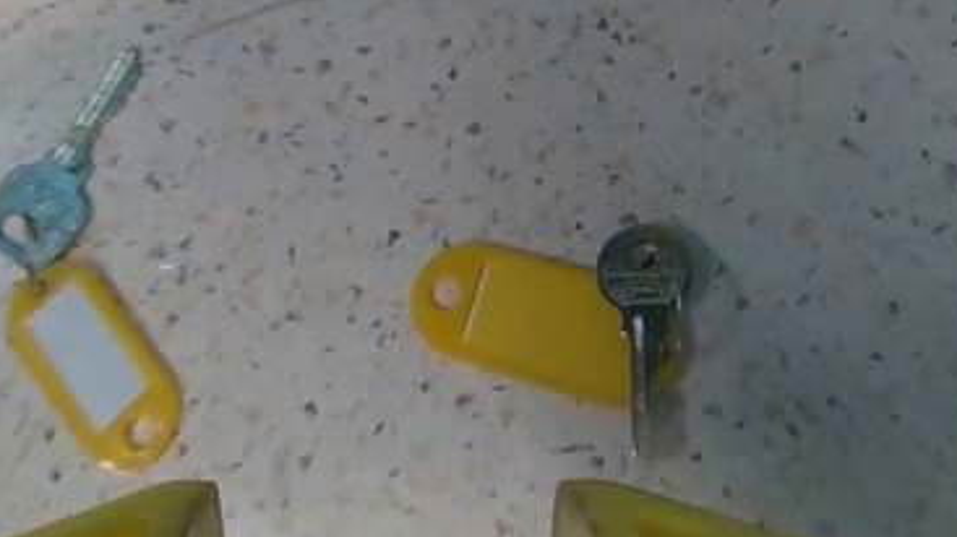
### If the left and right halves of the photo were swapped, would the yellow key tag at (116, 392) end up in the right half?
Yes.

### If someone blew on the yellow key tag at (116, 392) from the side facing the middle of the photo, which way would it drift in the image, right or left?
Left.

